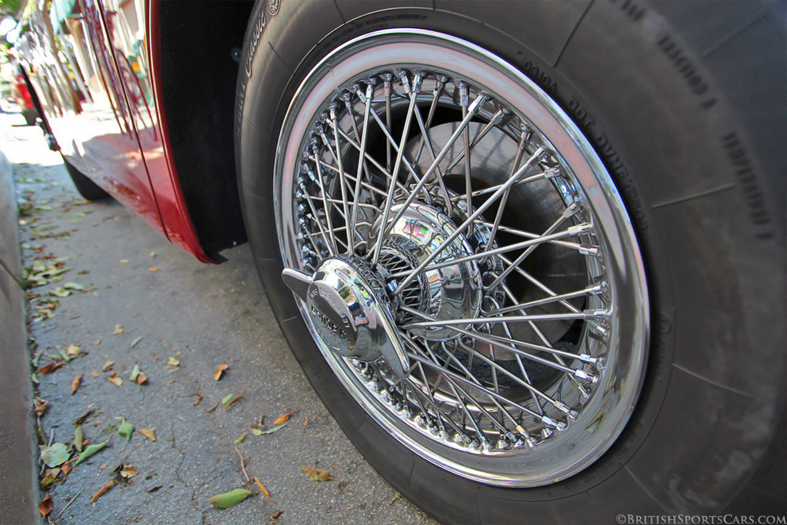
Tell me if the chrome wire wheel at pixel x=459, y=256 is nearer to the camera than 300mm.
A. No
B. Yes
A.
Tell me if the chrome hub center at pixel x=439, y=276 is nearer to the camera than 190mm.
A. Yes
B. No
B.
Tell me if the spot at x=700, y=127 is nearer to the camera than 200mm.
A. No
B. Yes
A.
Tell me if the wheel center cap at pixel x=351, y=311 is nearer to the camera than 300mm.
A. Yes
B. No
B.
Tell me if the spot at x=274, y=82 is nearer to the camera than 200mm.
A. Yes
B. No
B.
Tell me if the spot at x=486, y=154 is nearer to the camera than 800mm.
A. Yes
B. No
A.
